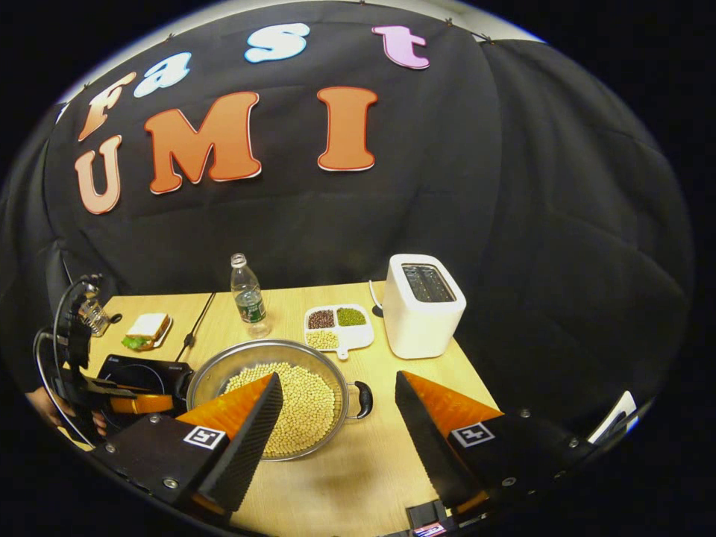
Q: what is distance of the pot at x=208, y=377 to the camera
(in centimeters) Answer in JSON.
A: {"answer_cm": 31.0}
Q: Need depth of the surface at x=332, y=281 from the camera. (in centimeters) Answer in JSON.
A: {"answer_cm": 84.0}
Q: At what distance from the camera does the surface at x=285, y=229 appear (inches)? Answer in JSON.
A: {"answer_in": 27.0}
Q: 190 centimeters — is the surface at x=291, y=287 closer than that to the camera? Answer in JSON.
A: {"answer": true}
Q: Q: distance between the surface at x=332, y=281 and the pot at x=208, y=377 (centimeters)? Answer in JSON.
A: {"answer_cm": 57.6}
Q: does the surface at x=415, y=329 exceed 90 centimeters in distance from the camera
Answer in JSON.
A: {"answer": false}
